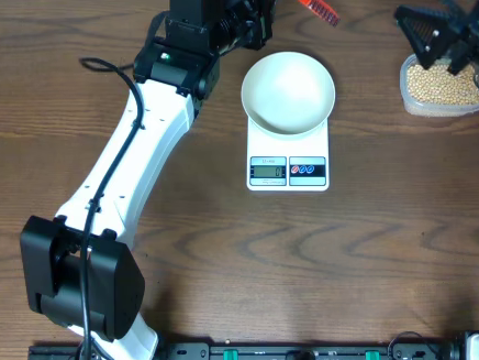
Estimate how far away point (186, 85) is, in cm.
52.3
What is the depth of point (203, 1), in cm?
53.4
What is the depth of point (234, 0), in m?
0.627
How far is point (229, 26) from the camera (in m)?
0.611
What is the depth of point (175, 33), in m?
0.562
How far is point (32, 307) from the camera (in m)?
0.475
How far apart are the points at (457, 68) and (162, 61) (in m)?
0.341
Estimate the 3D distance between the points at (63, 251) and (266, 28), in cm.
38.1
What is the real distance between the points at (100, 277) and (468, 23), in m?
0.463
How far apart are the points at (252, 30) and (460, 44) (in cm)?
26.5
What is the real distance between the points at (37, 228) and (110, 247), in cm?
6.7
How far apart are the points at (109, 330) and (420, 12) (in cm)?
47.6
